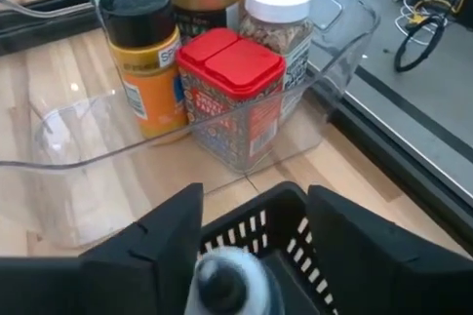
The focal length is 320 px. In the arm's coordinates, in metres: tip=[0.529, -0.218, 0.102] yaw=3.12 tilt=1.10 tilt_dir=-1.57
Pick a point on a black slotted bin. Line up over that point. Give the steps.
Black slotted bin: at (258, 228)
Going straight down, the gripper lands at: (256, 293)
Error right in the image: about 0.002 m
Error up in the image: about 0.026 m
Image right, in the arm's axes = (cos(yaw), sin(yaw)) = (cos(3.12), sin(3.12)) = (-1.000, 0.022)
Image up, in the arm's axes = (-sin(yaw), cos(yaw)) = (-0.022, -1.000)
Move = error right * image right + error up * image up = 0.002 * (-1.000, 0.022) + 0.026 * (-0.022, -1.000) = (-0.003, -0.026) m
Target = tip + move = (0.529, -0.218) + (-0.003, -0.026) = (0.526, -0.244) m
Distance to move = sqrt((-0.003)^2 + (-0.026)^2) = 0.026 m
Lined up already (within 0.02 m)? 0.026 >= 0.02, so no
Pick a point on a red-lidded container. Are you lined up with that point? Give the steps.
Red-lidded container: at (234, 91)
Going straight down, the gripper lands at: (256, 293)
Error right in the image: about -0.010 m
Error up in the image: about 0.088 m
Image right, in the arm's axes = (cos(yaw), sin(yaw)) = (cos(3.12), sin(3.12)) = (-1.000, 0.022)
Image up, in the arm's axes = (-sin(yaw), cos(yaw)) = (-0.022, -1.000)
Move = error right * image right + error up * image up = -0.010 * (-1.000, 0.022) + 0.088 * (-0.022, -1.000) = (0.008, -0.088) m
Target = tip + move = (0.529, -0.218) + (0.008, -0.088) = (0.537, -0.306) m
Distance to move = sqrt(0.008^2 + (-0.088)^2) = 0.088 m
Lined up (within 0.02 m)? 0.088 >= 0.02, so no
